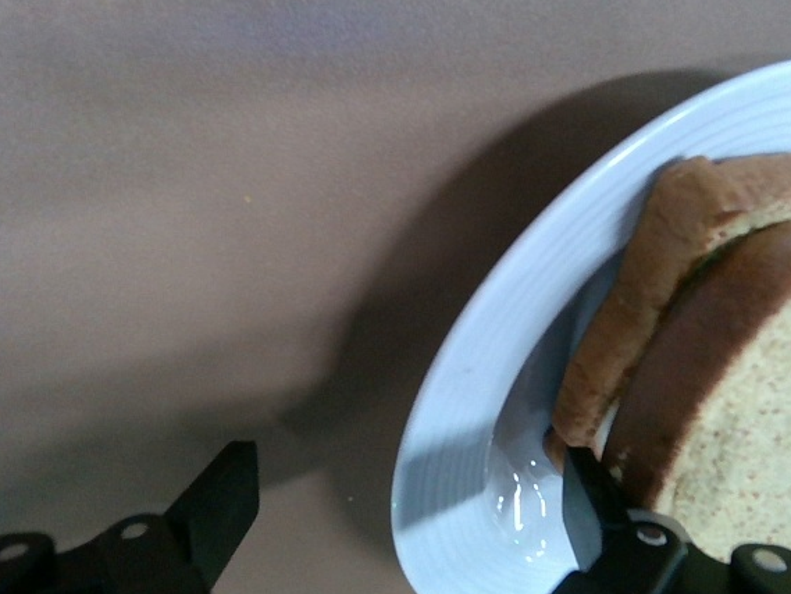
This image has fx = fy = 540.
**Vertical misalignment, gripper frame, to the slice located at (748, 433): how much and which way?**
Up: 3 cm.

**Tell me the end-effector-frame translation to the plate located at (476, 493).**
Right: 2 cm, down: 0 cm, back: 0 cm.

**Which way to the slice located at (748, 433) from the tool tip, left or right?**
Right.

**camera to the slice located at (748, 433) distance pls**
12 cm.

